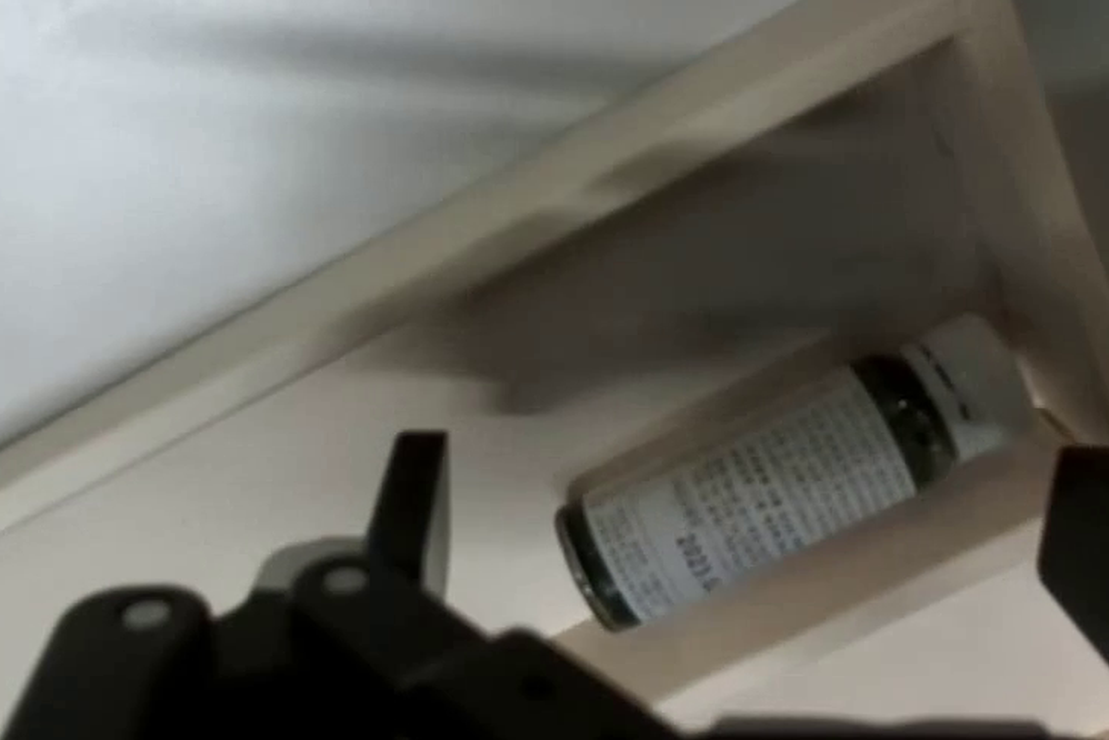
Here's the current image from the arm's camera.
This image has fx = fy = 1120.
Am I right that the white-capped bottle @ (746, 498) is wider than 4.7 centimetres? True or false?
false
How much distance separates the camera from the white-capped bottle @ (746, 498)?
18.1 centimetres
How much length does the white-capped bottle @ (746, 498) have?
8.0 centimetres
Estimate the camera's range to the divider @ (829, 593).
19.4 centimetres
